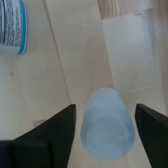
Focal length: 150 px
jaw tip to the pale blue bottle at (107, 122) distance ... 2 cm
